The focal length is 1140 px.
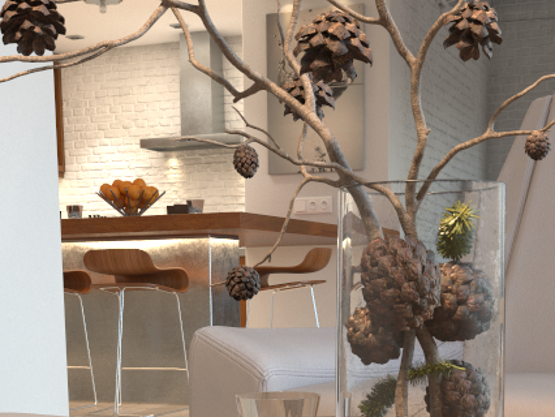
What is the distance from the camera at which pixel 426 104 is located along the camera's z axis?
8554 mm

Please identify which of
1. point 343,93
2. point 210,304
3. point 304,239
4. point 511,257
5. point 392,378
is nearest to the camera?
point 392,378

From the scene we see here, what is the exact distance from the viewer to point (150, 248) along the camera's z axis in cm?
582

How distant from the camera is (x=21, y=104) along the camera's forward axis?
155 inches

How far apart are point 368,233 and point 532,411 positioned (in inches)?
37.5

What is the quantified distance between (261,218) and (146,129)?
19.6ft

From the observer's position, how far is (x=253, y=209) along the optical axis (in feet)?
25.9

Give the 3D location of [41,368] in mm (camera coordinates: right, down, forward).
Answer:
(-822, 539, 3926)

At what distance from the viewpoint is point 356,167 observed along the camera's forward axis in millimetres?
7635

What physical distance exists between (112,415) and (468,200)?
15.2ft

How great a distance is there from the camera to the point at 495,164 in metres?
10.7

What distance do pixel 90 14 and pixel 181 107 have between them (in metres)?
1.20

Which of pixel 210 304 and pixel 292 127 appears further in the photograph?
pixel 292 127

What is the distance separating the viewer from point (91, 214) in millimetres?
11450

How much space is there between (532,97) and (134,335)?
584 centimetres

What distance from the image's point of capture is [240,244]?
730 centimetres

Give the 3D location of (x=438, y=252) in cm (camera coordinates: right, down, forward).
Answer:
(11, 3, 76)

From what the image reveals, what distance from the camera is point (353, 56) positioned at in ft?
2.64

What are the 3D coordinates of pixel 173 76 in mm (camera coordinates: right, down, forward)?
(-968, -1184, 11201)

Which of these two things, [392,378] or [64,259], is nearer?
[392,378]

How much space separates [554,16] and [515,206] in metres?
8.48

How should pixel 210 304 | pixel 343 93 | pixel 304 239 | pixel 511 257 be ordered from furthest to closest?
pixel 343 93 > pixel 304 239 > pixel 210 304 > pixel 511 257
